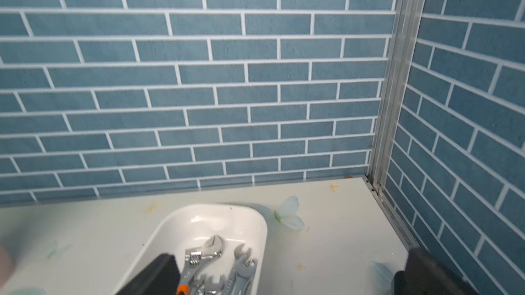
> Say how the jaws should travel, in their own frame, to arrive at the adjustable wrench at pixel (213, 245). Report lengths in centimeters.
left 12.1 cm, down 26.9 cm and forward 20.9 cm
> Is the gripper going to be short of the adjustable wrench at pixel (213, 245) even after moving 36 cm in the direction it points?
no
